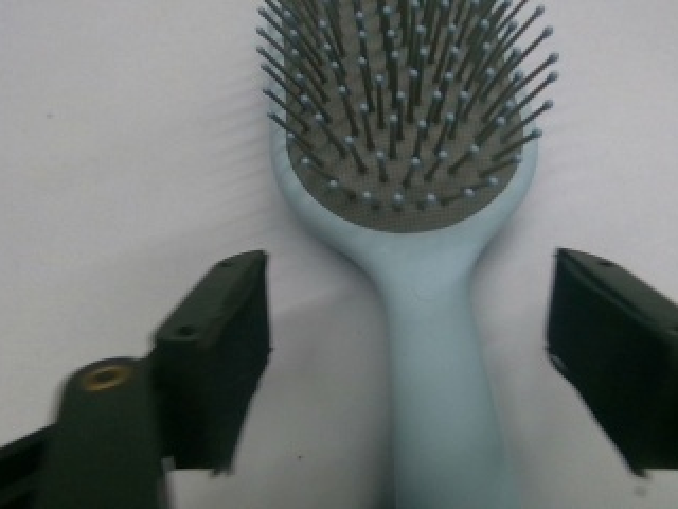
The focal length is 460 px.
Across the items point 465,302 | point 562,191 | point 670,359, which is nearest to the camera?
point 670,359

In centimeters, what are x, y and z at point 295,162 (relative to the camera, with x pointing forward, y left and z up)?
(10.2, 0.9, 2.0)

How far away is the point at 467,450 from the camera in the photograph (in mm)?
97

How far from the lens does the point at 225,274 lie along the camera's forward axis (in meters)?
0.086

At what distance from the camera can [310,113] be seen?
3.94 inches

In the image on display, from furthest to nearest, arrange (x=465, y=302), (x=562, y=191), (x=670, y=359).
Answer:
1. (x=562, y=191)
2. (x=465, y=302)
3. (x=670, y=359)

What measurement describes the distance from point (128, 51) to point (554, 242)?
15.2 cm

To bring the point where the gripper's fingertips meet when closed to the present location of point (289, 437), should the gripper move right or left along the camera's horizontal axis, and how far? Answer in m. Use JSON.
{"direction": "left", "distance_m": 0.028}

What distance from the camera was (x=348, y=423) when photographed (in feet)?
0.382

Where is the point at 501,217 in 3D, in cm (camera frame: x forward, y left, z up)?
(10.7, -3.8, 0.9)

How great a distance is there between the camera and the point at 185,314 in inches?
2.85

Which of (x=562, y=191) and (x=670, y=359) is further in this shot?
(x=562, y=191)

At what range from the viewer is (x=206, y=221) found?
13.8 cm

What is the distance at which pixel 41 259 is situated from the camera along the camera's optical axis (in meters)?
0.139

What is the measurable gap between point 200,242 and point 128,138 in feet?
0.148

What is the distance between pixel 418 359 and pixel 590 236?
0.063 meters

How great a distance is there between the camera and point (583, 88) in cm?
14.0

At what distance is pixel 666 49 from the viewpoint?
0.142 m

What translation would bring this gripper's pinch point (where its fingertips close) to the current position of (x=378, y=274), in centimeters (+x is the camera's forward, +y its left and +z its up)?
(0.0, 0.5, 0.3)

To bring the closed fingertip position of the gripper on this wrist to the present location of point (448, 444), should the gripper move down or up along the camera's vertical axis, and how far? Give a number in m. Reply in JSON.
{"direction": "down", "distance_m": 0.033}

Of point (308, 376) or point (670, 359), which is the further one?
point (308, 376)

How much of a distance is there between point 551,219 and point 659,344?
2.73 inches

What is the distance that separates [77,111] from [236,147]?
0.057 metres

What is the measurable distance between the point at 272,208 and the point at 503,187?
65 millimetres

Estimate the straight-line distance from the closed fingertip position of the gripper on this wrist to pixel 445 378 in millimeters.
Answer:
25

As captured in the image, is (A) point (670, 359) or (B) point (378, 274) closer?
(A) point (670, 359)

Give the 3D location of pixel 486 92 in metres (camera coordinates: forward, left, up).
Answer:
(0.095, -0.031, 0.034)
